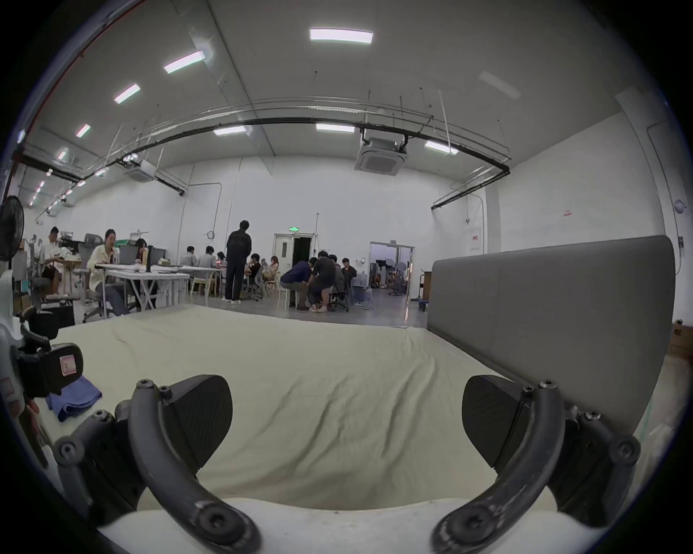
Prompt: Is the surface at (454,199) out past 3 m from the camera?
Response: Yes.

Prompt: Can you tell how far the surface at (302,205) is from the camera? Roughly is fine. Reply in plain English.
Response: From where the picture was taken, the surface at (302,205) is about 7.1 m away.

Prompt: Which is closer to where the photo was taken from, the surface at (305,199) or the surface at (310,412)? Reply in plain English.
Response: When the surface at (305,199) and the surface at (310,412) are compared by distance to the camera, the closer is the surface at (310,412).

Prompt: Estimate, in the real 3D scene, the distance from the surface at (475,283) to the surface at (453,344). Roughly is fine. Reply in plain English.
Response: The surface at (475,283) and the surface at (453,344) are 0.4 m apart.

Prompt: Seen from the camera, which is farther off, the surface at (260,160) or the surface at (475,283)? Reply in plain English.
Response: Of the surface at (260,160) and the surface at (475,283), the camera is farther from the surface at (260,160).

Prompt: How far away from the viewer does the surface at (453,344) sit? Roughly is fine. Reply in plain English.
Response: The depth of the surface at (453,344) is 1.0 m.

